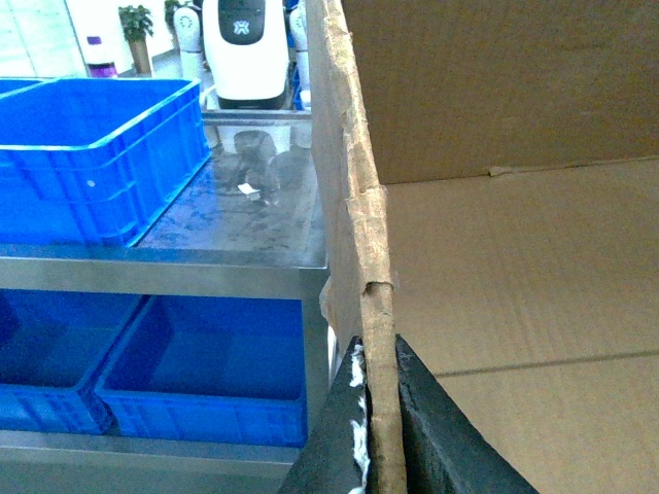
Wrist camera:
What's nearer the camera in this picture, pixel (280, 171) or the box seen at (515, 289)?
The box seen at (515, 289).
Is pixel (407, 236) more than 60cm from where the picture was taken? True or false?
False.
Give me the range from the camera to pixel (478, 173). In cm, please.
That's 33.3cm.
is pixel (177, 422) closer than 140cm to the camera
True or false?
True.
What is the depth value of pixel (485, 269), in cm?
I'd estimate 30.4cm.
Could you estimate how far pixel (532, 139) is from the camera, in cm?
It's 30.1cm away.
